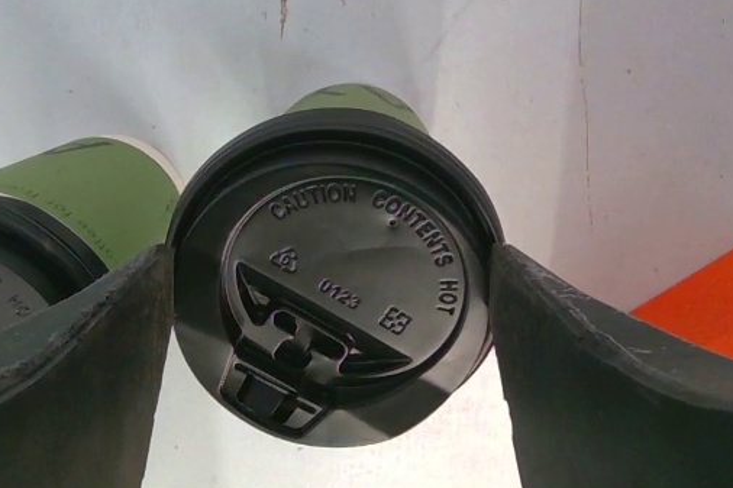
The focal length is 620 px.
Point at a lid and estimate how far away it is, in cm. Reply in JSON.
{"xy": [333, 232], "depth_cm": 14.4}
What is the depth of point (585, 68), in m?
0.241
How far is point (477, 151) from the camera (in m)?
0.256
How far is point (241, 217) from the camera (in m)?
0.146
